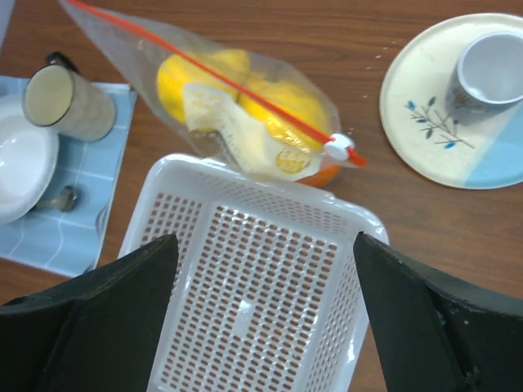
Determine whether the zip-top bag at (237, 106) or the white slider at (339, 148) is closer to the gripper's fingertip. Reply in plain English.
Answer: It would be the white slider.
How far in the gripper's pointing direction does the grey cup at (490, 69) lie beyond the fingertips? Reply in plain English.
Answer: It's 8.0 in.
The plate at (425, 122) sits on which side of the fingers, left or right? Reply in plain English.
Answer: I'm going with right.
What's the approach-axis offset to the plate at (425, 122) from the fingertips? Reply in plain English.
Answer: Roughly 9.3 in.
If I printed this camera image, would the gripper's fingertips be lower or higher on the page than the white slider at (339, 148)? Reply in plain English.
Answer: The gripper's fingertips are lower in the camera image.
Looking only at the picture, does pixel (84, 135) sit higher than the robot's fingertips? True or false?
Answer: True.
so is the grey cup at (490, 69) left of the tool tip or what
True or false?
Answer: false
